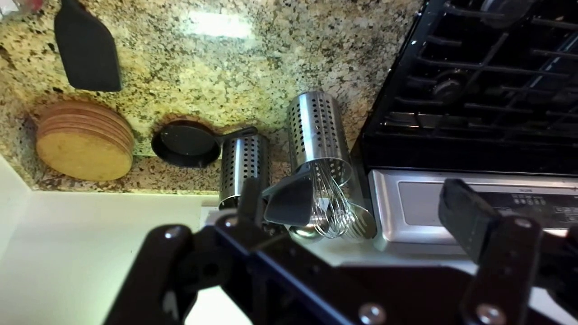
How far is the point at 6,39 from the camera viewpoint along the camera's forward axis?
1.874 feet

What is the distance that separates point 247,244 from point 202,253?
0.79 inches

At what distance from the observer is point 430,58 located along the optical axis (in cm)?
63.5

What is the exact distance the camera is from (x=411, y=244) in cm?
69.9

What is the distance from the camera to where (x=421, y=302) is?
0.083 metres

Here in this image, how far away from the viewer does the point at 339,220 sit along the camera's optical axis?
2.307 feet

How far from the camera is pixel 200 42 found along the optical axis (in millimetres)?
598

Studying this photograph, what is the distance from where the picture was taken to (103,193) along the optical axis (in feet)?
2.606

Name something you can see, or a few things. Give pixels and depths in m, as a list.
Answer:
- spatula [88,54]: 0.589 m
- small pan [187,142]: 0.802 m

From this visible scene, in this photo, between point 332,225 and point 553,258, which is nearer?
point 553,258

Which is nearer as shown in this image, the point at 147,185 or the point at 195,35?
the point at 195,35

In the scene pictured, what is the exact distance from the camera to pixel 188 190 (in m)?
0.816

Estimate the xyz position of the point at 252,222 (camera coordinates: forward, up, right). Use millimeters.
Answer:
(117, -21, -14)

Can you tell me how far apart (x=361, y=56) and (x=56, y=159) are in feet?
2.206

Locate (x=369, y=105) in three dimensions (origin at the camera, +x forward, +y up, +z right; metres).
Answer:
(0.754, 0.131, 0.179)

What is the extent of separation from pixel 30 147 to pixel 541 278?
0.891 metres

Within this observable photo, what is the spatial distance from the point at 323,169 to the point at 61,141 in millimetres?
526
